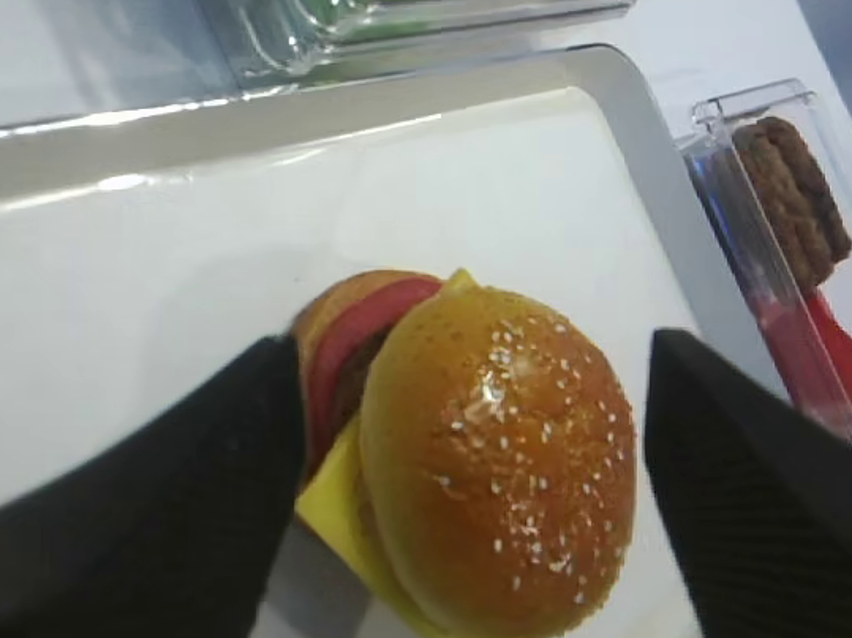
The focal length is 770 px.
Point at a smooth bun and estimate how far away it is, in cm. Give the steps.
Position in the image: (500, 431)
Edges: (362, 463), (633, 463)
Size in the image = 633 - 362 = 271 px
True size ≈ 6.8 cm
Depth = focal length × true size / size in the image = 770 × 6.8 / 271 = 19.3 cm
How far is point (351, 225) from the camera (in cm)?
26.1
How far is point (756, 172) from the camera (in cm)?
37.0
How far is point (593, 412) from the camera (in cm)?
19.1
